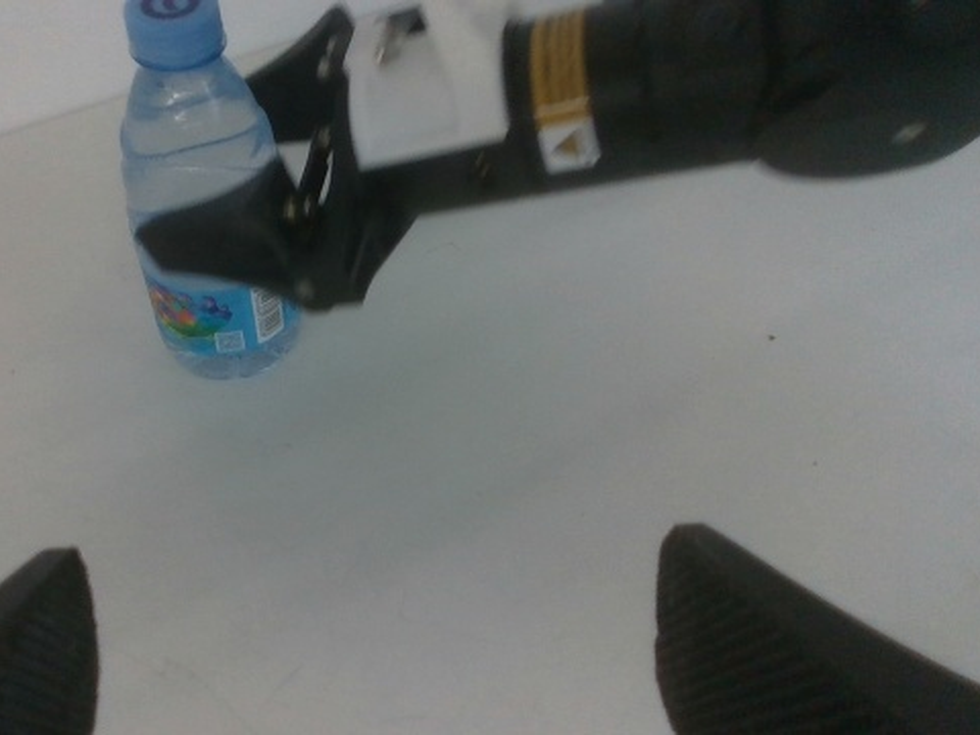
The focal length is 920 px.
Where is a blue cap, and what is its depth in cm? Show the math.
Position in the image: (184, 31)
Endpoints: (129, 34), (223, 34)
Size in the image = 223 - 129 = 94 px
Physical size ≈ 3.0 cm
Depth = focal length × physical size / size in the image = 920 × 3.0 / 94 = 29.4 cm
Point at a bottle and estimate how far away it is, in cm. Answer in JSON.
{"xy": [194, 133], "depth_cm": 31.9}
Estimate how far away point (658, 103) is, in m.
0.252
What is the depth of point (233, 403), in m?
0.419
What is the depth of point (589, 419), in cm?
40.2
